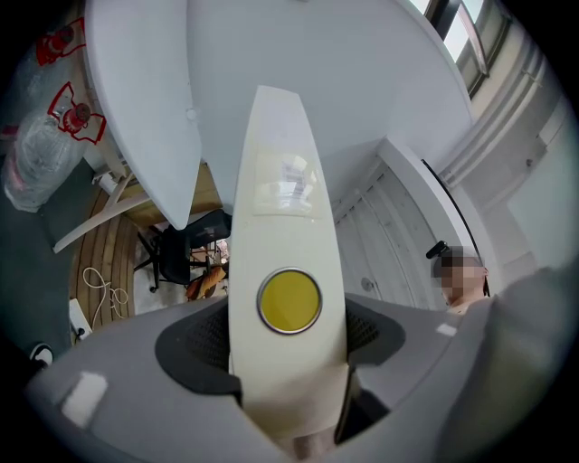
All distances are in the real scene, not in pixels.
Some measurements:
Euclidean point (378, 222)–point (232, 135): 1.9 m
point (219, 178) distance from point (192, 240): 0.8 m
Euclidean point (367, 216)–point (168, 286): 2.8 m
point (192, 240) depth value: 1.4 m
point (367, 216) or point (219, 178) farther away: point (367, 216)
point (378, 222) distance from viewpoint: 1.7 m
